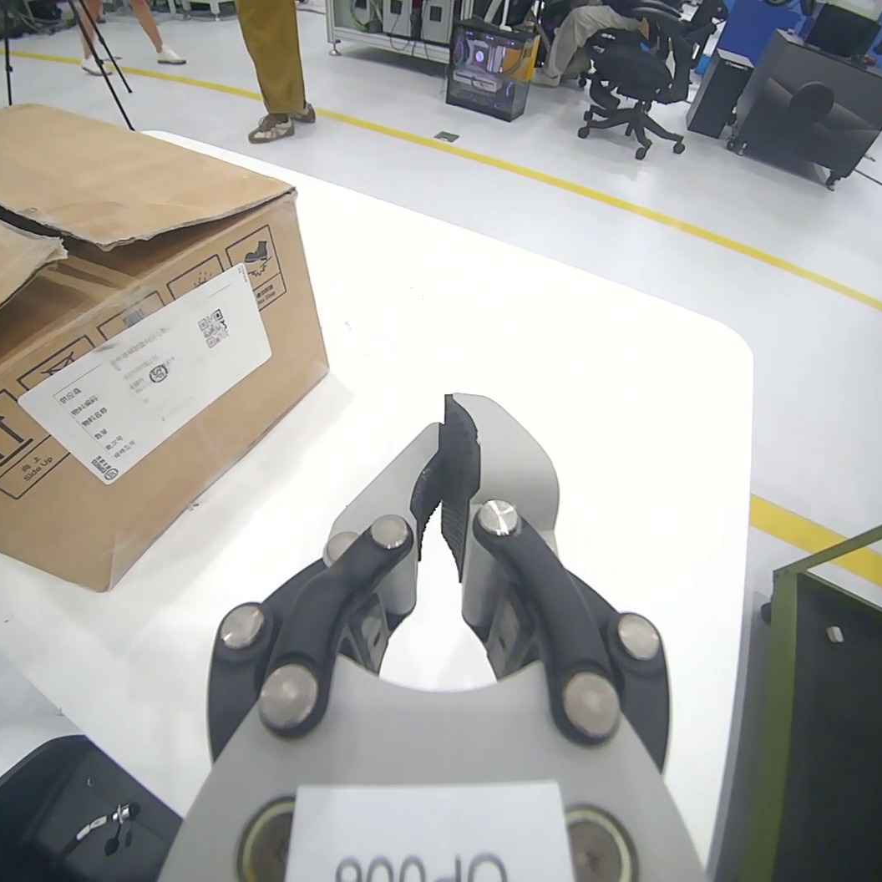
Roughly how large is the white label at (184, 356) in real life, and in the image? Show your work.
Real span ≈ 12.7 cm
Opposite edges: (61, 443), (256, 306)
Span in the image = √((256 − 61)² + (443 − 306)²) = 238 px
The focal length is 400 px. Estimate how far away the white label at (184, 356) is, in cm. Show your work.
Depth = focal length × real span / span in the image = 400 × 12.7 / 238 = 21.3 cm
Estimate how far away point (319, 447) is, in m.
0.326
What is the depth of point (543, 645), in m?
0.066
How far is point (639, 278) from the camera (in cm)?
161.8
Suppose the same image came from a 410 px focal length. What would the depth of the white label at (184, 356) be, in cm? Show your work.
Depth = focal length × real span / span in the image = 410 × 12.7 / 238 = 21.9 cm
